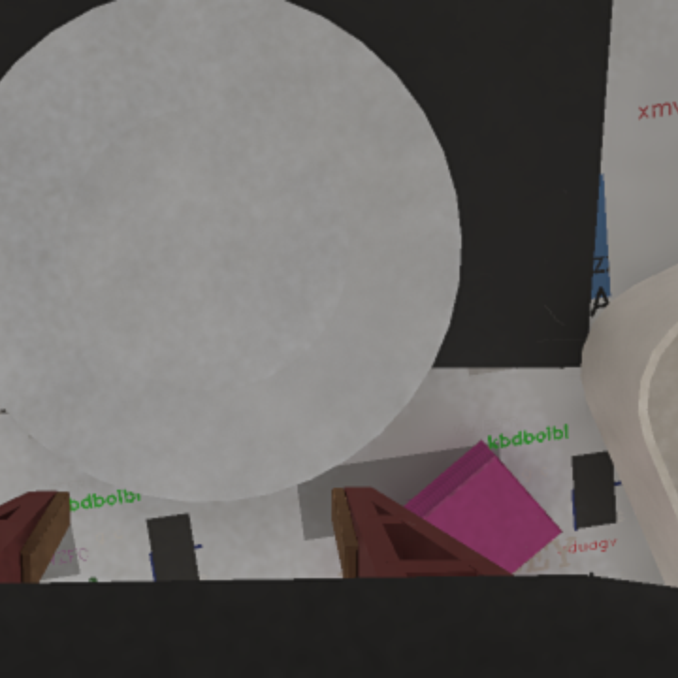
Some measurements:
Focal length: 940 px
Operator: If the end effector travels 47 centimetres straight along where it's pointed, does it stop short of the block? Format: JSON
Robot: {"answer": false}
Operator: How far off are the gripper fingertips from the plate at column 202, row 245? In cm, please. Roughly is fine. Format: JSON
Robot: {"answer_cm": 31}
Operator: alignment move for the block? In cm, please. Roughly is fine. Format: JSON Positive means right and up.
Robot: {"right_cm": 12, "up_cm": -11}
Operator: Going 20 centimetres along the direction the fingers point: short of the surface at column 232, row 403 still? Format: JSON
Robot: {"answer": true}
